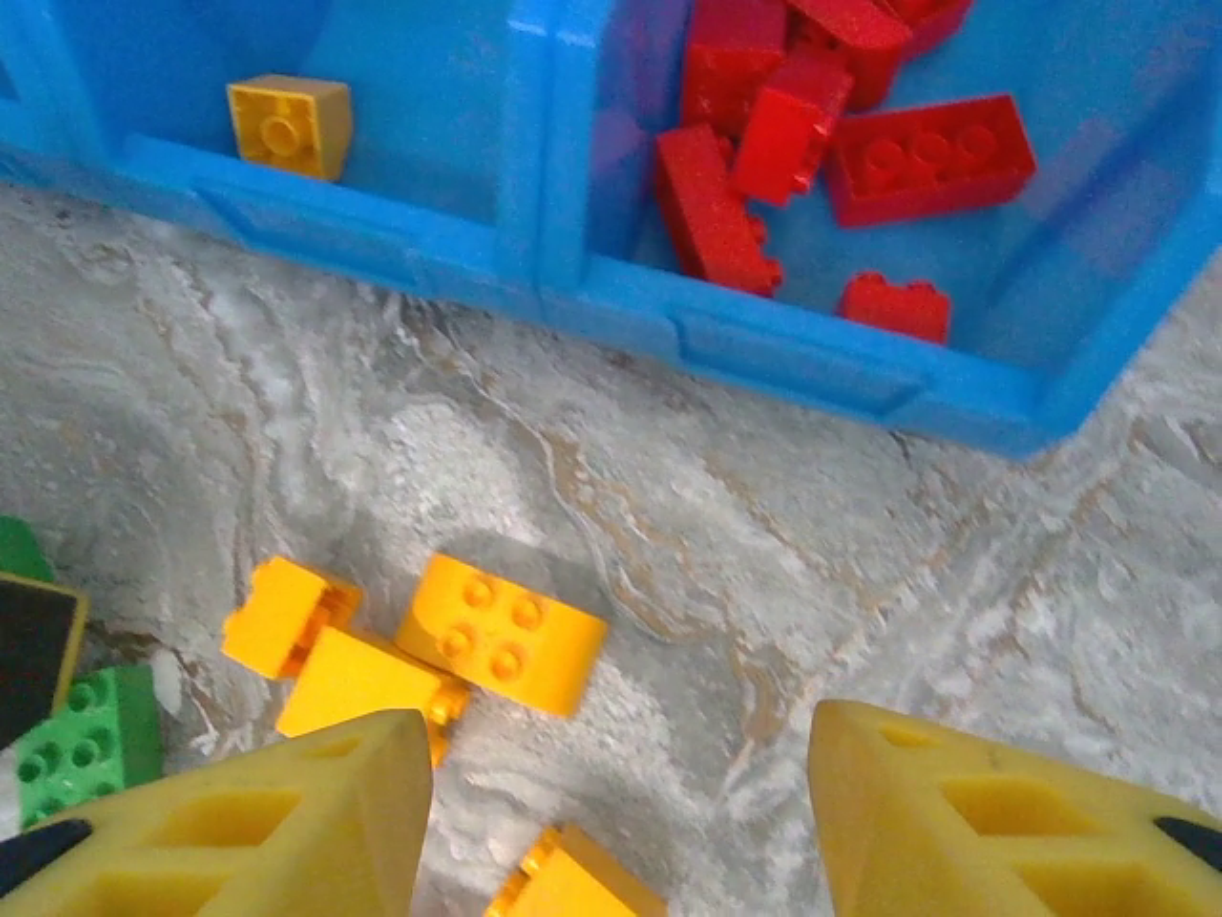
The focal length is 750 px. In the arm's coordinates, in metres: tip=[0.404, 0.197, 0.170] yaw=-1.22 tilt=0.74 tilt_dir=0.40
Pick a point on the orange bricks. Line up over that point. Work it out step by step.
Orange bricks: pixel (501, 633)
Where the gripper would land: (642, 711)
Error right in the picture ≈ -0.041 m
Error up in the picture ≈ 0.024 m
Picture right, in the arm's axes = (cos(yaw), sin(yaw)) = (cos(-1.22), sin(-1.22)) = (0.344, -0.939)
Picture up, in the arm's axes = (-sin(yaw), cos(yaw)) = (0.939, 0.344)
Move = error right × picture right + error up × picture up = -0.041 × (0.344, -0.939) + 0.024 × (0.939, 0.344) = (0.008, 0.047) m
New position = tip + move = (0.404, 0.197) + (0.008, 0.047) = (0.412, 0.244) m
Length of the move = √(0.008² + 0.047²) = 0.048 m
Lined up to begin with (within 0.02 m)? 0.048 ≥ 0.02, so no
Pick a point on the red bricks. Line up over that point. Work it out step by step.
Red bricks: pixel (821, 115)
Where the gripper would land: (642, 711)
Error right in the picture ≈ 0.059 m
Error up in the picture ≈ 0.167 m
Picture right, in the arm's axes = (cos(yaw), sin(yaw)) = (cos(-1.22), sin(-1.22)) = (0.344, -0.939)
Picture up, in the arm's axes = (-sin(yaw), cos(yaw)) = (0.939, 0.344)
Move = error right × picture right + error up × picture up = 0.059 × (0.344, -0.939) + 0.167 × (0.939, 0.344) = (0.177, 0.002) m
New position = tip + move = (0.404, 0.197) + (0.177, 0.002) = (0.581, 0.199) m
Length of the move = √(0.177² + 0.002²) = 0.177 m
Lined up to begin with (within 0.02 m)? 0.177 ≥ 0.02, so no
